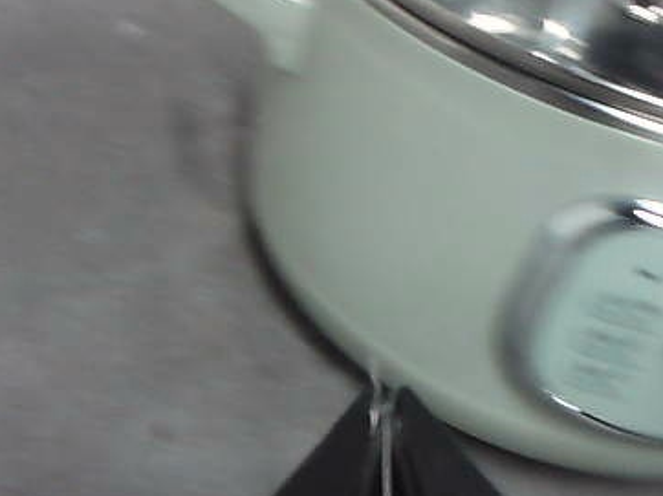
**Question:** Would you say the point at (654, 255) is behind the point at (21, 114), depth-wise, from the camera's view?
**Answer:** no

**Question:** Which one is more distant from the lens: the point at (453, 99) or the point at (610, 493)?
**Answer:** the point at (610, 493)

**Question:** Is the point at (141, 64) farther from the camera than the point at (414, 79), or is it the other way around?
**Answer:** the point at (141, 64)

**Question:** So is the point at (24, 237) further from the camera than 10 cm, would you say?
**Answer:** yes

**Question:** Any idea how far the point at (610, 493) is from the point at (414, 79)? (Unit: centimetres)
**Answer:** around 15.8 cm

